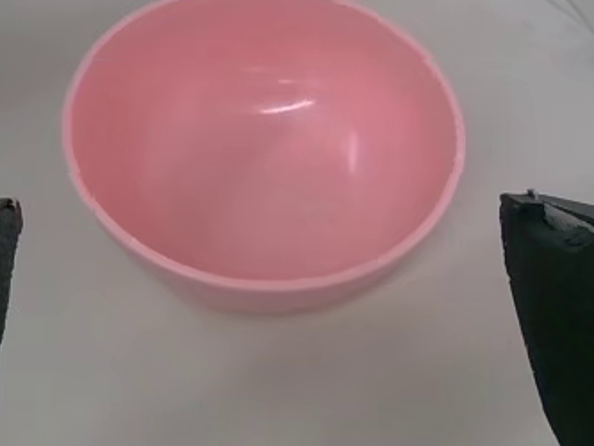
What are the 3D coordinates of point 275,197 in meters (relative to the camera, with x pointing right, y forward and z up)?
(-0.009, 0.277, 0.010)

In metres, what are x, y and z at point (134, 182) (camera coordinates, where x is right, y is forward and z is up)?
(-0.061, 0.259, 0.015)

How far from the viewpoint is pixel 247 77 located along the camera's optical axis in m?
0.286

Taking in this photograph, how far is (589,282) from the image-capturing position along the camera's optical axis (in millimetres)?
83

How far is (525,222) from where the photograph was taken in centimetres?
9.9

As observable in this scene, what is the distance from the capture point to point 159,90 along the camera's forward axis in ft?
0.869

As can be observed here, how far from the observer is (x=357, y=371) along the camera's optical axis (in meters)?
0.242

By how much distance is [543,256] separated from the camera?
0.093 m

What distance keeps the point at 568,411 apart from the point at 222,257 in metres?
0.179

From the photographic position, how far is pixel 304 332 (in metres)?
0.249

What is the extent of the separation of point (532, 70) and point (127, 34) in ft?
0.632

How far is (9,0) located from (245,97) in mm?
136

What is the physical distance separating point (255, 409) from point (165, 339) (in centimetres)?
3.8

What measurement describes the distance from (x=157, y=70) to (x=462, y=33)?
160 millimetres

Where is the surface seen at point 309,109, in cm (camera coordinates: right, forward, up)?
(0.5, 30.0, 4.8)

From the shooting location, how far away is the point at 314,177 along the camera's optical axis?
286mm

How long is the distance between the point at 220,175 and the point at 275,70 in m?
0.052

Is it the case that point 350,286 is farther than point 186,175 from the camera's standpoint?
No

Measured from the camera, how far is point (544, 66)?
0.338m
